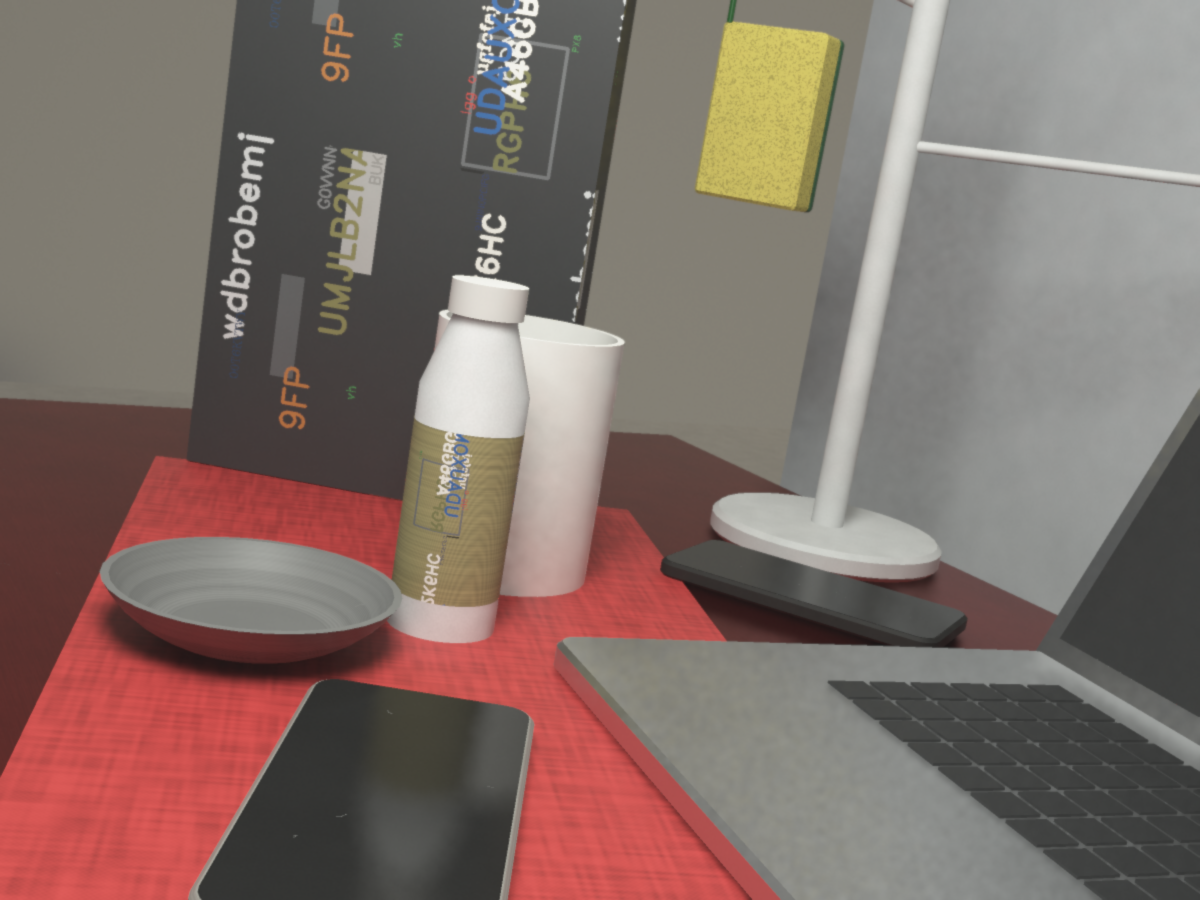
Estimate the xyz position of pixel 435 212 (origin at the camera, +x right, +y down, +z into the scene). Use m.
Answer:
(-0.084, -0.121, 0.742)

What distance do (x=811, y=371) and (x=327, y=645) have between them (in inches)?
28.01

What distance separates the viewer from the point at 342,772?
42.6 centimetres

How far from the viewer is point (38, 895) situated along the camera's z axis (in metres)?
0.352

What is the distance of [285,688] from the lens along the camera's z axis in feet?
1.644

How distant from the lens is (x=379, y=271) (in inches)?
29.55

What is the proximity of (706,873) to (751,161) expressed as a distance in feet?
1.665

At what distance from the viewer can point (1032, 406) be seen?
3.130ft

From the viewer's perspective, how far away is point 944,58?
1.039m

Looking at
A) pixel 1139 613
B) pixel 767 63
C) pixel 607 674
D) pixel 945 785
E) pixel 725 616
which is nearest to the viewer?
pixel 945 785

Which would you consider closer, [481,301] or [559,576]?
[481,301]

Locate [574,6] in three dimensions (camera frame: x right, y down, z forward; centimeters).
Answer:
(-1.3, -21.8, 71.7)

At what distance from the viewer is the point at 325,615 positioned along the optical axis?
564 mm

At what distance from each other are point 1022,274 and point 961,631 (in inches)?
13.95

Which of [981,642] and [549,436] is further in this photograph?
[981,642]

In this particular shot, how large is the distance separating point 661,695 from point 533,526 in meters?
0.141

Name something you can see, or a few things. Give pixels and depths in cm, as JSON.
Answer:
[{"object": "phone", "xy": [815, 595], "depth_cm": 69.5}, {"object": "sponge", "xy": [769, 115], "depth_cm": 82.6}]

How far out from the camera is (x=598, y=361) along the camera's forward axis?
0.636 meters
